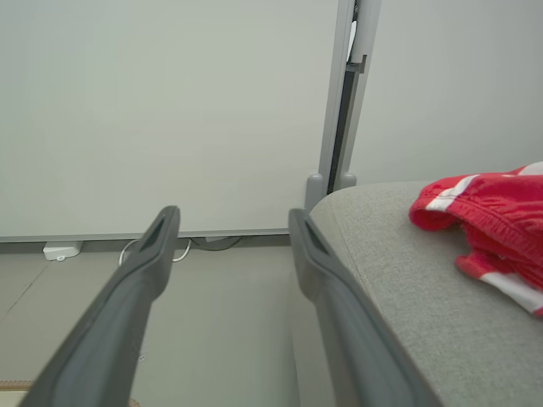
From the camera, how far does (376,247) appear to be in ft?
1.00

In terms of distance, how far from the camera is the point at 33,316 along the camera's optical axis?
0.57 meters

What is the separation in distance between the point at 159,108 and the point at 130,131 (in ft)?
0.29

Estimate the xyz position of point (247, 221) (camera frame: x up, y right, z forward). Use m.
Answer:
(-0.049, -0.068, 0.754)

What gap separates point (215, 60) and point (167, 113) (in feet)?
0.50

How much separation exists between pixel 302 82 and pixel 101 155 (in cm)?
48.3

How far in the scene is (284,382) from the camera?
20.15 inches

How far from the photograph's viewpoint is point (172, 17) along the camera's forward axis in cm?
49.0

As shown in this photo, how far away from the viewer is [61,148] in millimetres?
585

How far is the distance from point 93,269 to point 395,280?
0.76 m

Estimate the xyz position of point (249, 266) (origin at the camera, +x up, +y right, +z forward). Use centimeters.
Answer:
(-17.3, -6.2, 76.0)

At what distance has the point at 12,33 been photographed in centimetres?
45.7

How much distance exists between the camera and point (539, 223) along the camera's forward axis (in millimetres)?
202

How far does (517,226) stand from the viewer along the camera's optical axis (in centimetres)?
21.3

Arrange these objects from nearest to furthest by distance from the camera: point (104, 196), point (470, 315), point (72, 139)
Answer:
point (470, 315)
point (72, 139)
point (104, 196)

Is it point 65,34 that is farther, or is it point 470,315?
point 65,34

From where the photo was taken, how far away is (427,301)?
239 mm

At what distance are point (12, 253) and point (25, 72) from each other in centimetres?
56.9

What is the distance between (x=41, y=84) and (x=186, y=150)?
0.33m

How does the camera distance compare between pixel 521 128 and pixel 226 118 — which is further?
pixel 521 128

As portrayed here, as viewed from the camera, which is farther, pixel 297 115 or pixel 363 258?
pixel 297 115

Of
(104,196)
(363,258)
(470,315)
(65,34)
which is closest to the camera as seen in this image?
(470,315)

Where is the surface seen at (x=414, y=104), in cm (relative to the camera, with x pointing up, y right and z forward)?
(21.6, 31.1, 64.1)
